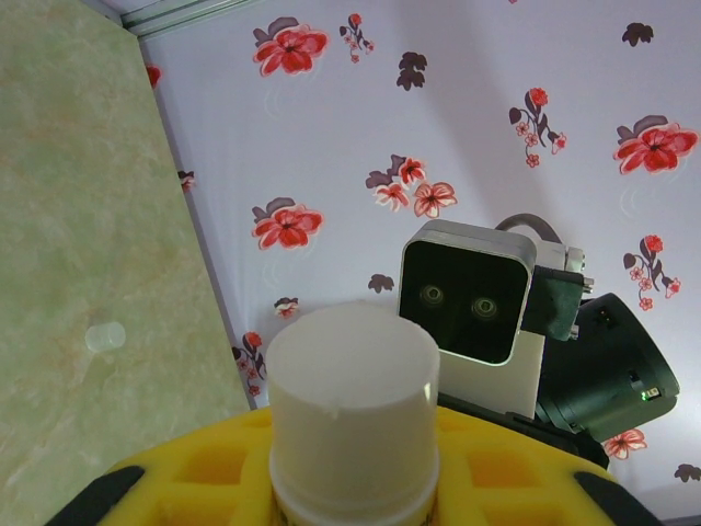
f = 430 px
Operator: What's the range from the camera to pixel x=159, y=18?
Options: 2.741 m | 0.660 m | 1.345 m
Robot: 0.660 m
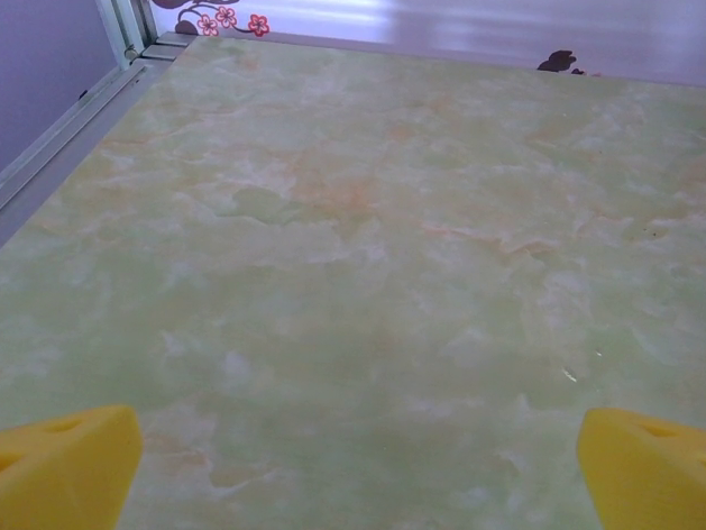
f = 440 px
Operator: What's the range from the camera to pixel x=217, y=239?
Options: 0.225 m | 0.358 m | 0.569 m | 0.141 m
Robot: 0.225 m
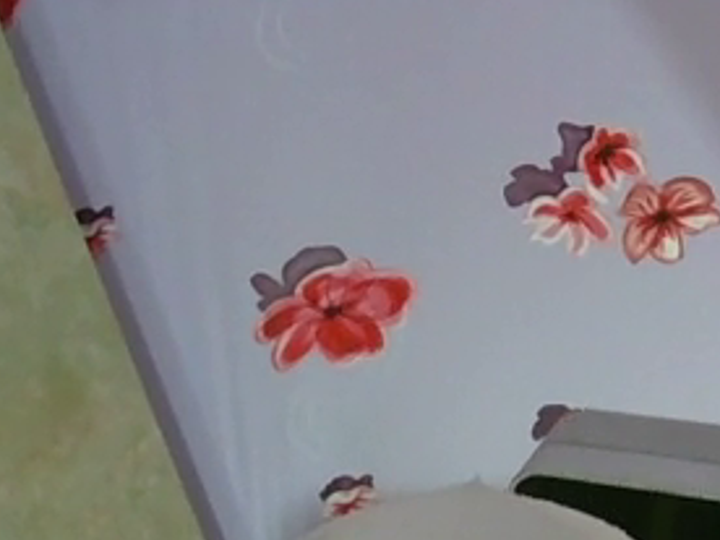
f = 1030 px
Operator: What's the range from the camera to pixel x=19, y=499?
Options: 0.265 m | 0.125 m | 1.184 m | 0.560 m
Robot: 0.560 m
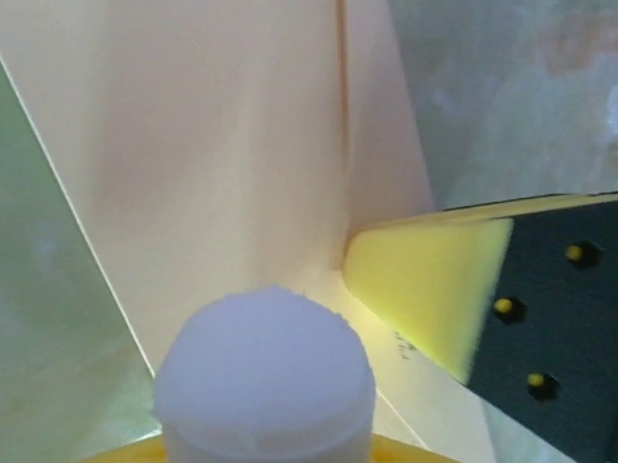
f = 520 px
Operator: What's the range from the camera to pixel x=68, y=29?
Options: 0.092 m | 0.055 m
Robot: 0.092 m
